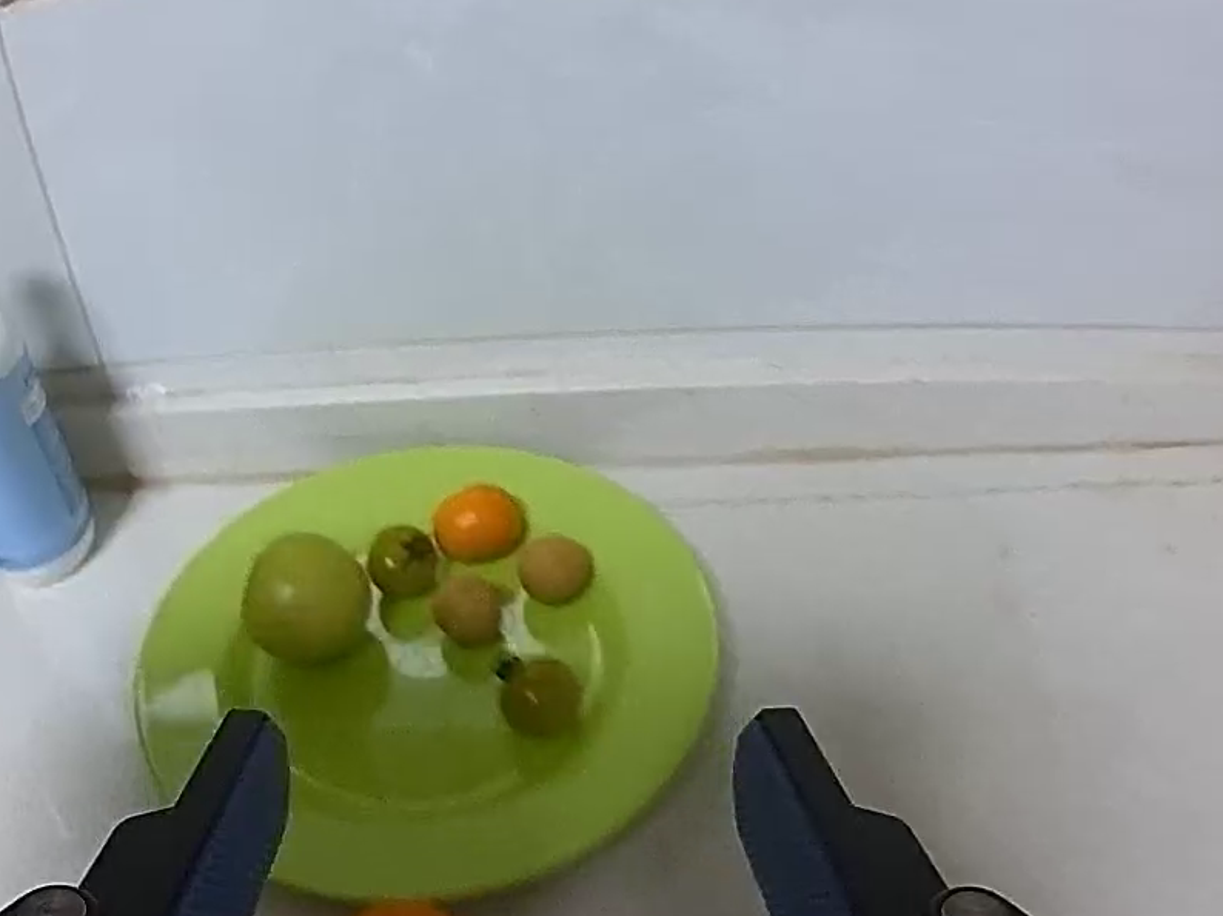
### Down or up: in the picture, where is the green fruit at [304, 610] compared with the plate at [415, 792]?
Up

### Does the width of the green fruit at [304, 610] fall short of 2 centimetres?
Nope

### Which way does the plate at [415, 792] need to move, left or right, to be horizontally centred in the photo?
Right

